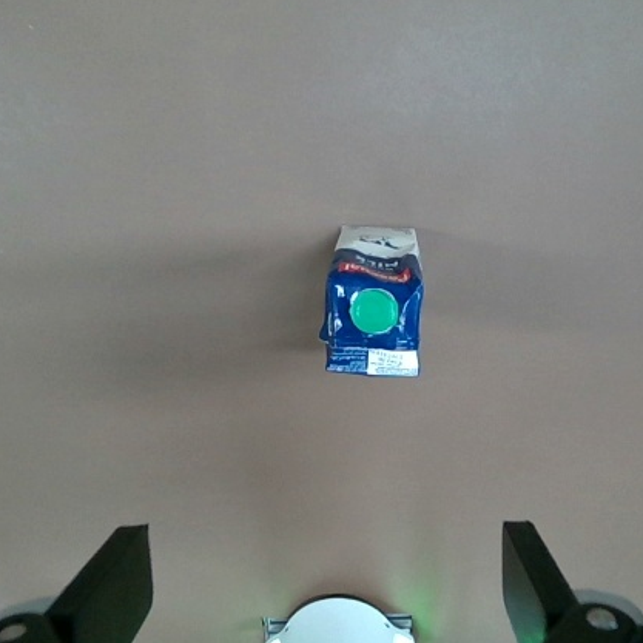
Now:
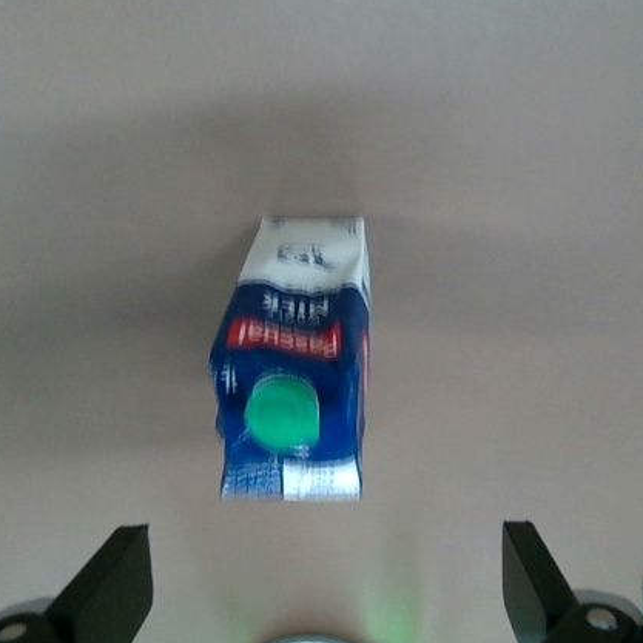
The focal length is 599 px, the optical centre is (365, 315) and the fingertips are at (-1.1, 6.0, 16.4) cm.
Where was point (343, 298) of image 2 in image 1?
[407, 259]
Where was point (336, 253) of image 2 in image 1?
[399, 242]
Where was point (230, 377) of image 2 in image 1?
[339, 287]
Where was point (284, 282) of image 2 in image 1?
[366, 252]
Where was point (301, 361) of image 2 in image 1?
[385, 283]
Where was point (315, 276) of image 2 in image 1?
[386, 250]
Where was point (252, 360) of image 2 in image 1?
[353, 279]
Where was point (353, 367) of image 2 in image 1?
[419, 288]
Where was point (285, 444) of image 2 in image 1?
[374, 330]
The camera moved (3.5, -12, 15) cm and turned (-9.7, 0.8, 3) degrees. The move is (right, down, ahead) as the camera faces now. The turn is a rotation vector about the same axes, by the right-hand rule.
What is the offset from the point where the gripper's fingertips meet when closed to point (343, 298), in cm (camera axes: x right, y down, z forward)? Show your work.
Match in image 1: (407, 259)
Lens distortion: small
Corrected for the turn = (407, 259) rotated by (9.7, -0.8, -3) degrees = (394, 152)
Disparity in y = 152 - 298 = -146 px
Pixels from centre = 152 - 315 = -163 px
Depth = (focal length · move down - pixels from centre · move ahead) / disparity = (599 · (-12) - (-163) · 15) / (-146) = (-7188 - (-2445)) / (-146) = -4743 / (-146) = 32.5 cm
Right of the camera = (x - centre x) · depth / focal length = (343 - 365) · 32.5 / 599 = -1.2 cm
Down from the camera = (y - centre y) · depth / focal length = (298 - 315) · 32.5 / 599 = -0.9 cm
From the fingertips = (right, down, depth) - fingertips = (-1.2, -0.9, 32.5) - (-1.1, 6.0, 16.4) = (-0.1, -6.9, 16.1) cm
Between the fingers? no
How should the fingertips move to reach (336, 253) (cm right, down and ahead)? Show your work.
Match in image 1: (399, 242)
Lens distortion: small
Corrected for the turn = (399, 242) rotated by (9.7, -0.8, -3) degrees = (385, 134)
Disparity in y = 134 - 253 = -119 px
Pixels from centre = 134 - 315 = -181 px
Depth = (focal length · move down - pixels from centre · move ahead) / disparity = (599 · (-12) - (-181) · 15) / (-119) = (-7188 - (-2715)) / (-119) = -4473 / (-119) = 37.6 cm
Right of the camera = (x - centre x) · depth / focal length = (336 - 365) · 37.6 / 599 = -1.8 cm
Down from the camera = (y - centre y) · depth / focal length = (253 - 315) · 37.6 / 599 = -3.9 cm
From the fingertips = (right, down, depth) - fingertips = (-1.8, -3.9, 37.6) - (-1.1, 6.0, 16.4) = (-0.7, -9.9, 21.2) cm
Between the fingers? no
